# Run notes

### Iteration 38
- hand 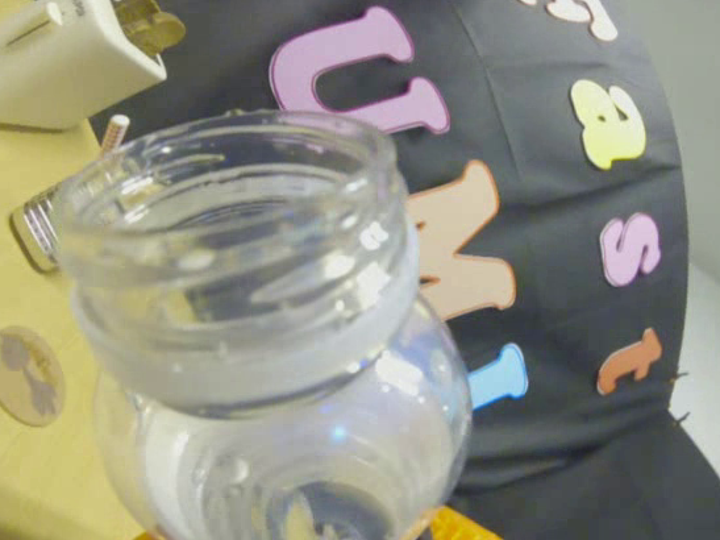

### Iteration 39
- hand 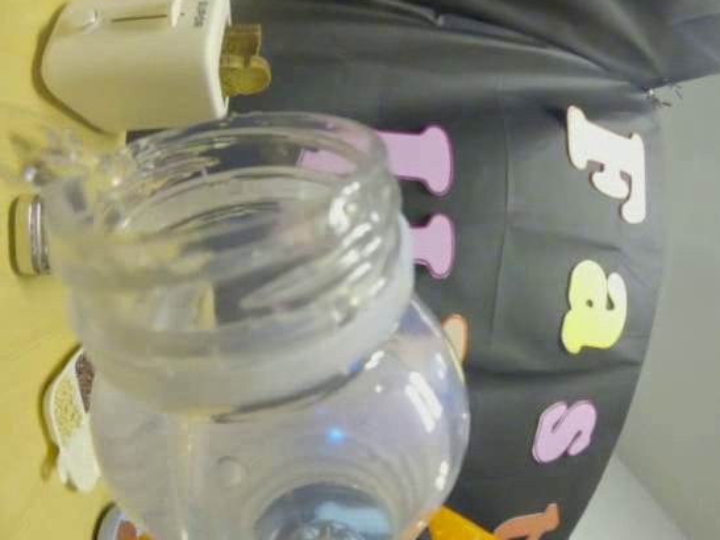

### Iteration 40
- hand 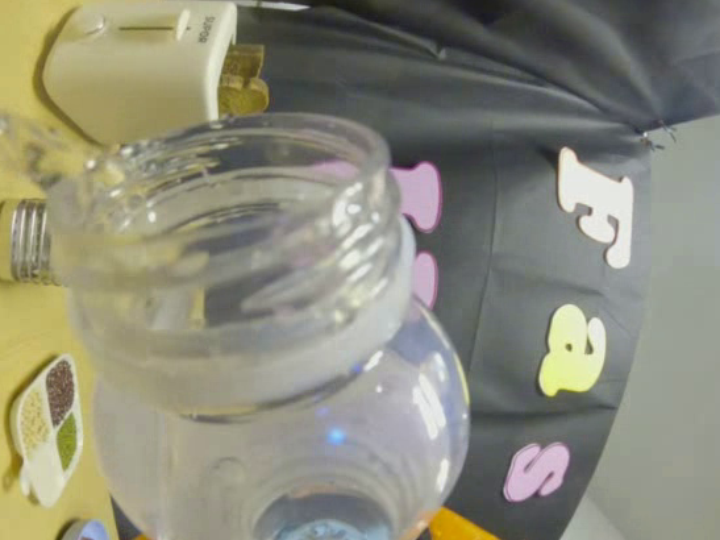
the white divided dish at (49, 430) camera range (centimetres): 31
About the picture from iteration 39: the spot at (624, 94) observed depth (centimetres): 117
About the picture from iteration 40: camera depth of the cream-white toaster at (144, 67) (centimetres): 29
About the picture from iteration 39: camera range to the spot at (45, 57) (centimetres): 26
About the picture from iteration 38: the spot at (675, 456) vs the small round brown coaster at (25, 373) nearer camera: small round brown coaster at (25, 373)
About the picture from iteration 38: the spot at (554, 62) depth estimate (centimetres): 89
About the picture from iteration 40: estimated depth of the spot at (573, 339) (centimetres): 107
